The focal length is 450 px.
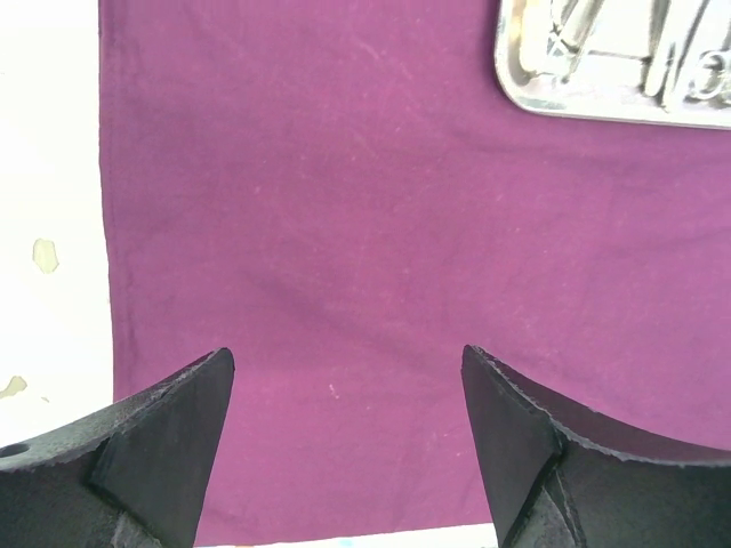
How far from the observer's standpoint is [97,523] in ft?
0.237

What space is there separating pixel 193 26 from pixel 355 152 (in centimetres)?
9.8

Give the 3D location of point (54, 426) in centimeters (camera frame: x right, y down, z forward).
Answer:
(-18.6, 8.7, 25.7)

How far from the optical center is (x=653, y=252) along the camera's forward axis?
0.326 m

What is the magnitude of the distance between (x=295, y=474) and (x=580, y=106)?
30.6 centimetres

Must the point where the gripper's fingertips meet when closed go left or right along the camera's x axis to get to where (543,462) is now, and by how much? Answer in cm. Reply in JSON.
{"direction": "right", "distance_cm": 4.0}

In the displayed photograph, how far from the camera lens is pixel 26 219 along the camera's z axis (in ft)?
0.719

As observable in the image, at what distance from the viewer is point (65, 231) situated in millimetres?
225

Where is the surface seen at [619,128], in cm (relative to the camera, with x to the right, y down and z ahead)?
(15.9, -9.6, 28.4)

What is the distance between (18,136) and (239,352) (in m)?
0.154

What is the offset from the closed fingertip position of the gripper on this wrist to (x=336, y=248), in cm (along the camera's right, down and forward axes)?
(-1.3, -4.2, 11.6)

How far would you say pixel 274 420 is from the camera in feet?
0.959

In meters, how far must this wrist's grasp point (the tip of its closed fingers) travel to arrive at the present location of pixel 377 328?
0.141

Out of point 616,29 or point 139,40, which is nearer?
point 139,40

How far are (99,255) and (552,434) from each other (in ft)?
0.780

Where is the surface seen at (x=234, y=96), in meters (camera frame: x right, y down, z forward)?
(-0.070, -0.092, 0.224)

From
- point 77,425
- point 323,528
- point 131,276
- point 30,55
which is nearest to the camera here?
point 77,425

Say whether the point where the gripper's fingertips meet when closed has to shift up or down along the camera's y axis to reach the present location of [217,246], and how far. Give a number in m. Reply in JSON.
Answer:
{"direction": "up", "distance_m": 0.042}

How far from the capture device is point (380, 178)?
25.6 cm

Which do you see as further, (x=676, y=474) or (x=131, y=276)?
(x=131, y=276)

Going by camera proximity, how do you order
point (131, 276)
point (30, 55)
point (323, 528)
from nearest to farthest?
1. point (30, 55)
2. point (131, 276)
3. point (323, 528)

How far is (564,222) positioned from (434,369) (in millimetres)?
133

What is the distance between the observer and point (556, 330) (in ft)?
1.072

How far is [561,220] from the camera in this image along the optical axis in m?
0.296

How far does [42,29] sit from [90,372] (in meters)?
0.175

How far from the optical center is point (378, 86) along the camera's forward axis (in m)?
0.239

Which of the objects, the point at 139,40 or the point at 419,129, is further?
the point at 419,129
